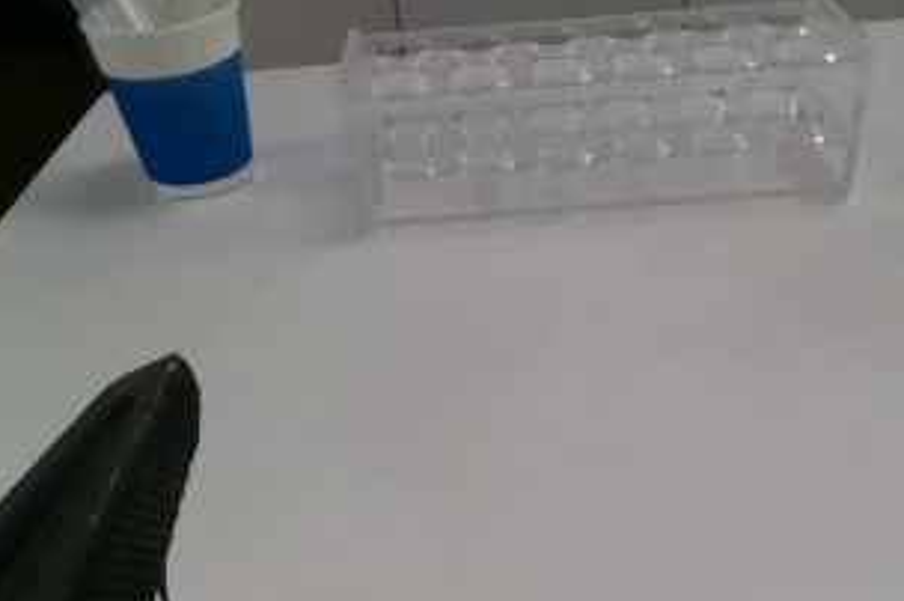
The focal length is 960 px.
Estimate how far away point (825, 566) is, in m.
0.29
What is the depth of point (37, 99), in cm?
278.7
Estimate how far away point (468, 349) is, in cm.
39.0
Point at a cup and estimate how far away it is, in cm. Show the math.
Position in the image: (170, 63)
Endpoints: (118, 98), (245, 85)
Size in the image = sqrt((245 - 118)^2 + (98 - 85)^2) = 128 px
Physical size ≈ 6.3 cm
Depth = focal length * physical size / size in the image = 960 * 6.3 / 128 = 47.2 cm
